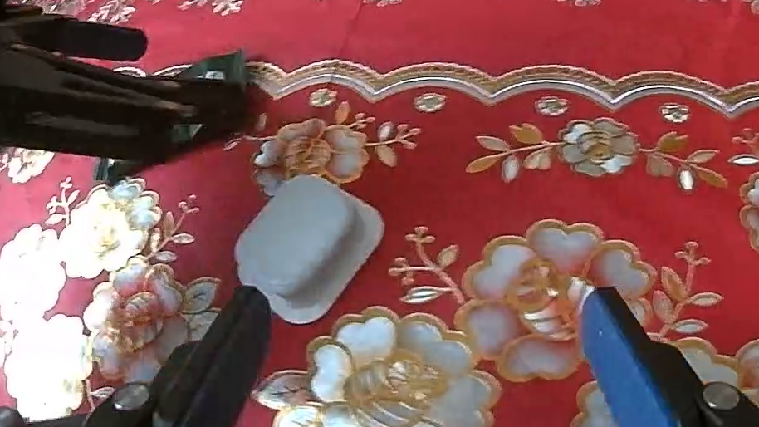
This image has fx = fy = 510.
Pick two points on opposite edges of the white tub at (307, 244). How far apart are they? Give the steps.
True size: about 4.2 cm
Edges: (256, 215), (352, 279)
Apparent size = sqrt((352 - 256)^2 + (279 - 215)^2) = 115 px
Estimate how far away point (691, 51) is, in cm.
20.7
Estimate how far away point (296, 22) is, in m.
0.267
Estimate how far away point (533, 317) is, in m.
0.157
